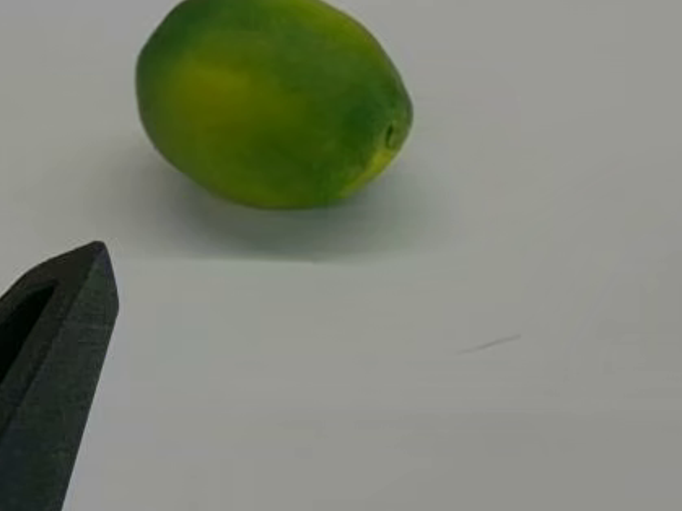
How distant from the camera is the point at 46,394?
10.9 centimetres

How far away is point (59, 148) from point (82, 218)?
4.7 cm

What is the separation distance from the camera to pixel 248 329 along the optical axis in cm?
33.1

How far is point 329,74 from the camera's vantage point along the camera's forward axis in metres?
0.33

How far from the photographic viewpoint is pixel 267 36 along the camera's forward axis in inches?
12.89

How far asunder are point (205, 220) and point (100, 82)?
10.8 centimetres

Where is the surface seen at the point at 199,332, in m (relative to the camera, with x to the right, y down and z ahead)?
(-0.043, 0.024, 0.331)

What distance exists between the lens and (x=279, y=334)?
328 millimetres

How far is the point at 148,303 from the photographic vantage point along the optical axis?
13.42 inches

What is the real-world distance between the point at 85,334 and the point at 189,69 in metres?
0.22

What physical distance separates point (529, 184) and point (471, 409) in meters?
0.11

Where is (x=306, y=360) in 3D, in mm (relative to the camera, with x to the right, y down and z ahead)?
(-10, 32, 318)

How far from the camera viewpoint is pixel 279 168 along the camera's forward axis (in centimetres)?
33.7

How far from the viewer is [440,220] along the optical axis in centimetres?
36.7

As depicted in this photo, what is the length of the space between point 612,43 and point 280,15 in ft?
0.60

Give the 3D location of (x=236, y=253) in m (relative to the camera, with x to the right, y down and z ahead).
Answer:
(-0.034, 0.000, 0.359)

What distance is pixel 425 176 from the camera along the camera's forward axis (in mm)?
386

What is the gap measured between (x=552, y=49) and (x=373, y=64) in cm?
14.2

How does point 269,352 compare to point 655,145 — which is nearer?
point 269,352
